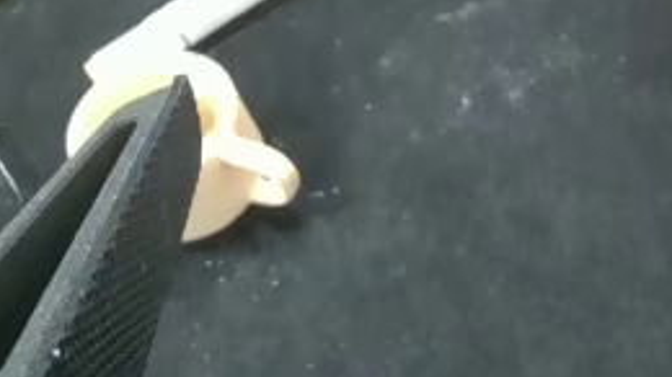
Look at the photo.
Need depth of the spot at pixel (492, 78) from the camera.
0.294 m

I want to know how far the spot at pixel (404, 83) is from the camera.
0.303 m

From where this photo was taken, how far away is the spot at pixel (518, 321)?
0.248 m

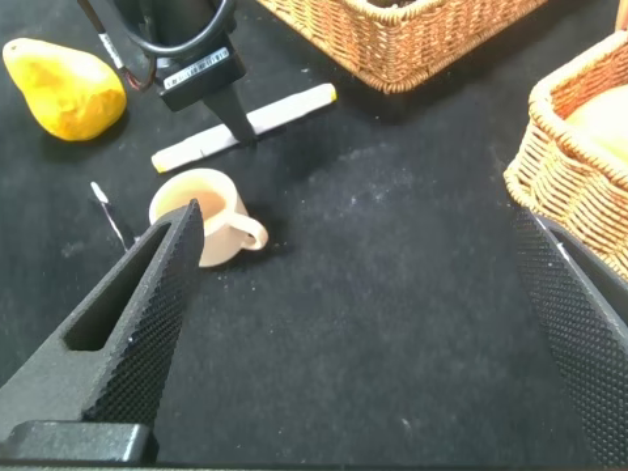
Need depth of the spot at pixel (523, 352) from the camera.
0.222 m

I want to know how far the spot at pixel (455, 42) is from the camera.
0.340 m

From where this photo was taken, how far away is the spot at pixel (386, 104)?
0.338 m

